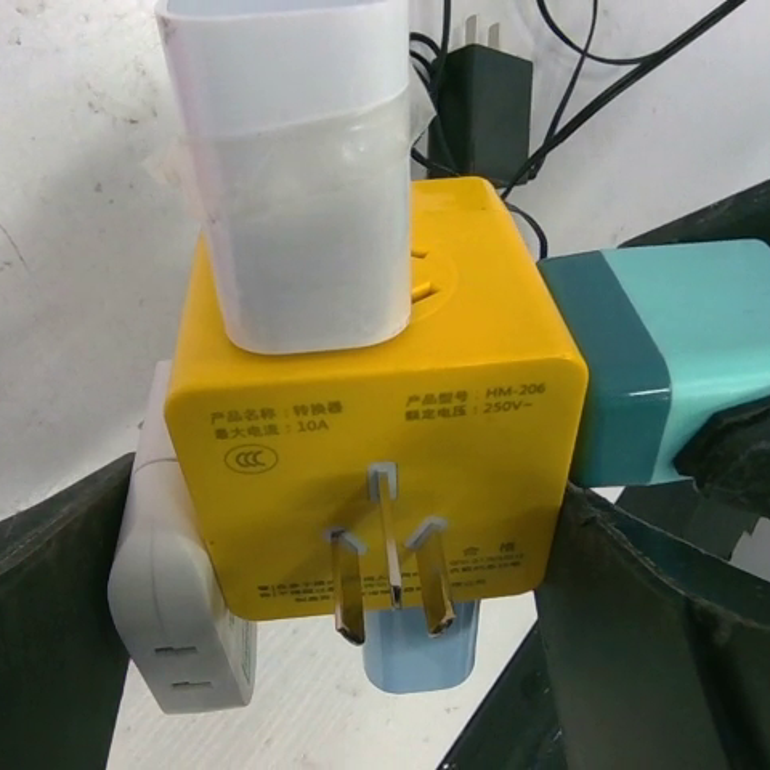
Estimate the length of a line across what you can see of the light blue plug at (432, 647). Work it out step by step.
Real size ≈ 2.4 cm
Edges: (363, 654), (475, 643)
Size in pixels = √((475 − 363)² + (654 − 643)²) = 113 px
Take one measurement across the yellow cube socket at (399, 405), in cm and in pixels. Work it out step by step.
Real size ≈ 5.7 cm
Edges: (182, 465), (580, 357)
Size in pixels = √((580 − 182)² + (465 − 357)²) = 412 px
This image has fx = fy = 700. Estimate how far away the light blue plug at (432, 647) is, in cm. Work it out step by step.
Distance from the camera = focal length × real size ÷ size in pixels = 700 × 2.4 ÷ 113 = 14.9 cm
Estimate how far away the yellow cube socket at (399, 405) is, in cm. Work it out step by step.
Distance from the camera = focal length × real size ÷ size in pixels = 700 × 5.7 ÷ 412 = 9.7 cm
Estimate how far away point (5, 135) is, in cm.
19.6
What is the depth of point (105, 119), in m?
0.211
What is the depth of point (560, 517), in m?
0.118
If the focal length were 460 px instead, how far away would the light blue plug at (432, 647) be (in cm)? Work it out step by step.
Distance from the camera = focal length × real size ÷ size in pixels = 460 × 2.4 ÷ 113 = 9.8 cm
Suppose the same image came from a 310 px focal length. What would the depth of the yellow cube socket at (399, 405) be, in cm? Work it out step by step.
Distance from the camera = focal length × real size ÷ size in pixels = 310 × 5.7 ÷ 412 = 4.3 cm
